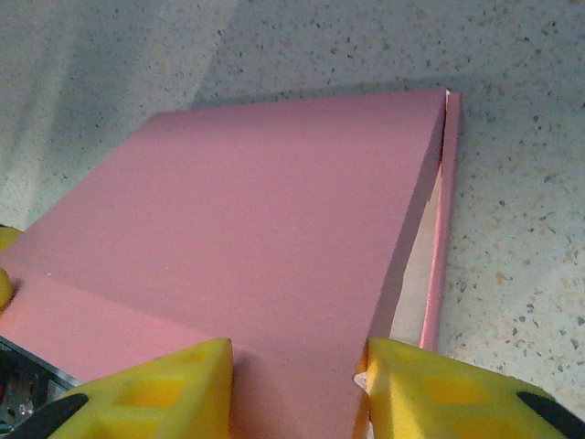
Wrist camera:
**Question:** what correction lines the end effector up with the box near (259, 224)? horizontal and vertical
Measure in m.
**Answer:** left by 0.014, up by 0.016

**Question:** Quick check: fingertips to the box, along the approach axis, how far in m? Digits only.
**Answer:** 0.045

